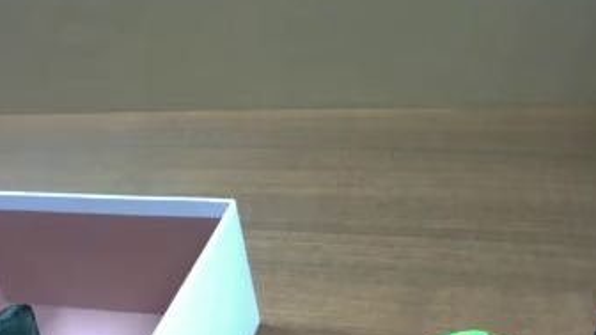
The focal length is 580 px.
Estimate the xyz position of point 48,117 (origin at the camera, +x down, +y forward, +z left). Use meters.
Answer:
(-0.063, 0.727, 0.307)

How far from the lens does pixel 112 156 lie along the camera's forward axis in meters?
0.609

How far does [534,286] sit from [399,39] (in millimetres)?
312

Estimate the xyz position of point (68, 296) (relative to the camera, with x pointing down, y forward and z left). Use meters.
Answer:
(0.084, 0.394, 0.150)

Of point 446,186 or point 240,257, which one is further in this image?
point 446,186

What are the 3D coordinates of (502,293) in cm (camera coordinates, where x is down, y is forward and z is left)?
(8.0, 36.6, -13.1)

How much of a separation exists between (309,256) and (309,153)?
16.0cm

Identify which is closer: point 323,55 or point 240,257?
point 240,257

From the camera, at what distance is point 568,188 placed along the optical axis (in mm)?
457

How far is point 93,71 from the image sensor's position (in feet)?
2.286

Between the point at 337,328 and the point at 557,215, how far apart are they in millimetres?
196

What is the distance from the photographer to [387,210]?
18.27 inches

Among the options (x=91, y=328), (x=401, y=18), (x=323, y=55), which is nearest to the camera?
(x=91, y=328)

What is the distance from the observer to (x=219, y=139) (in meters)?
0.617

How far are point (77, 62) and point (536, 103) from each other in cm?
53.1

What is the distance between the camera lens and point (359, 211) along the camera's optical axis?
0.467 m

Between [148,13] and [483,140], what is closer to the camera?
[483,140]

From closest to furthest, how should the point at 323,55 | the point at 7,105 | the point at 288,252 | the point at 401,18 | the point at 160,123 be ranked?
the point at 288,252 < the point at 401,18 < the point at 323,55 < the point at 160,123 < the point at 7,105

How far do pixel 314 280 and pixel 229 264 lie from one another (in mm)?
96

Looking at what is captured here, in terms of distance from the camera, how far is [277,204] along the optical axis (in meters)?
0.490

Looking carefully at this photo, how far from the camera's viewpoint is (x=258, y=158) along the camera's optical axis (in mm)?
569

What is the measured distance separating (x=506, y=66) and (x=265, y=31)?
259 millimetres

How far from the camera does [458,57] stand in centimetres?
58.7
